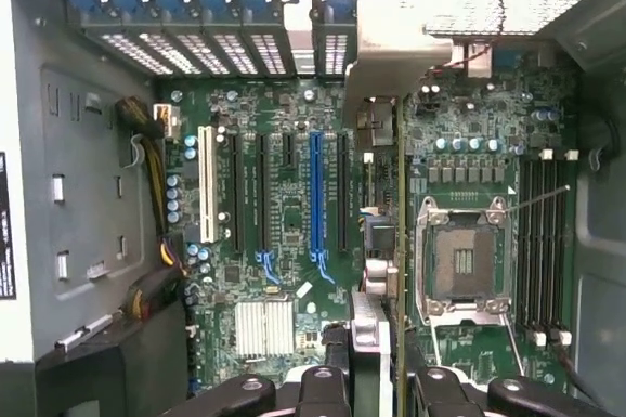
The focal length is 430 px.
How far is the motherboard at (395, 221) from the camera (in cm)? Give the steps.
Real size ≈ 31.8 cm
Edge pixels: (169, 223), (572, 220)
Apparent size = √((572 − 169)² + (223 − 220)²) = 403 px
Depth = focal length × real size / apparent size = 430 × 31.8 / 403 = 33.9 cm
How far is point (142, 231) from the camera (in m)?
0.302
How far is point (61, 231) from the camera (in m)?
0.209
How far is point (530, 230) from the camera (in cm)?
34.0
